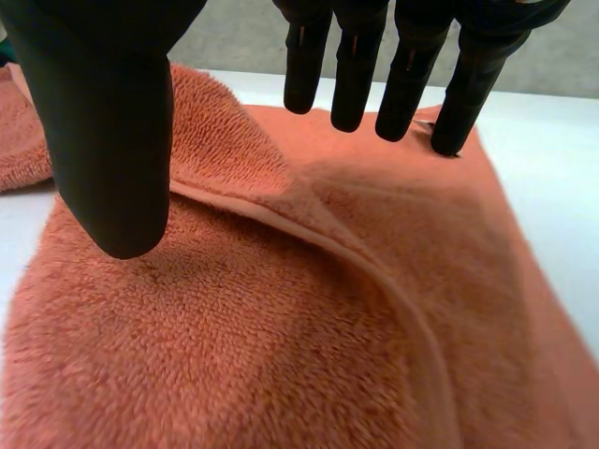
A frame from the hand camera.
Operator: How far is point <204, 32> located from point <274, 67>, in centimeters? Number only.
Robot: 14.2
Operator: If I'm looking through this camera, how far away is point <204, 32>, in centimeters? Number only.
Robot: 62.3
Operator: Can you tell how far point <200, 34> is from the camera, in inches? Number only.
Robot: 24.7
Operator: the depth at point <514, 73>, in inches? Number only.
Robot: 18.6
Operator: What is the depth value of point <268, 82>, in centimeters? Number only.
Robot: 55.7
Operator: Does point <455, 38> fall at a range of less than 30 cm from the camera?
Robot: no
